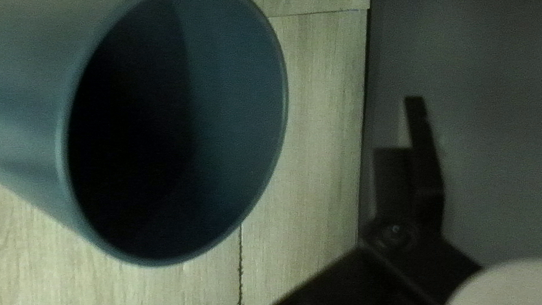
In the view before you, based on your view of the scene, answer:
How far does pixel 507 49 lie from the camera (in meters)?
0.511

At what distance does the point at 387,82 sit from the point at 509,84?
12.2 cm

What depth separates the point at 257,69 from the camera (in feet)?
0.722

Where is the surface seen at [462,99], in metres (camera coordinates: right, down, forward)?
(0.177, -0.049, 0.543)

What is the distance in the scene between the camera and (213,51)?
230mm

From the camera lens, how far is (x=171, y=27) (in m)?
0.233

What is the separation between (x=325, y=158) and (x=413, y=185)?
1.323ft

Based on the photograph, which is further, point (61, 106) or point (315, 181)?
point (315, 181)

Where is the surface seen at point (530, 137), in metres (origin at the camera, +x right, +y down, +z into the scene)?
(0.227, -0.012, 0.508)

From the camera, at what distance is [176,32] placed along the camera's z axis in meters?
0.234

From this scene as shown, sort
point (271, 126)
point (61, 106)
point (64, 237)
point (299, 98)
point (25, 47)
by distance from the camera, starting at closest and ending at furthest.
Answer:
1. point (61, 106)
2. point (25, 47)
3. point (271, 126)
4. point (64, 237)
5. point (299, 98)

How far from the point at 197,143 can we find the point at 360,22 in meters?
0.309

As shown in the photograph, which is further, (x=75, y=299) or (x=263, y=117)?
(x=75, y=299)

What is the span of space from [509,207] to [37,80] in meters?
0.458

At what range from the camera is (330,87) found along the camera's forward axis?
501 mm

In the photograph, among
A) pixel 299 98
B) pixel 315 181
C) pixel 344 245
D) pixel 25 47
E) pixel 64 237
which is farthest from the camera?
pixel 344 245

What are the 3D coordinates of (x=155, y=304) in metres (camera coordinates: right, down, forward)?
(-0.071, 0.096, 0.408)

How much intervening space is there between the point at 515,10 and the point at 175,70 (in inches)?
14.49

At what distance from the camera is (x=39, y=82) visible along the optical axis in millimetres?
167

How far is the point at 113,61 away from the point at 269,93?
0.084 metres

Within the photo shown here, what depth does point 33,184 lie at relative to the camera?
0.177 metres

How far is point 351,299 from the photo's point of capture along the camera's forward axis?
0.335ft

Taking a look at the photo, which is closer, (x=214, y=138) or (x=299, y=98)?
(x=214, y=138)
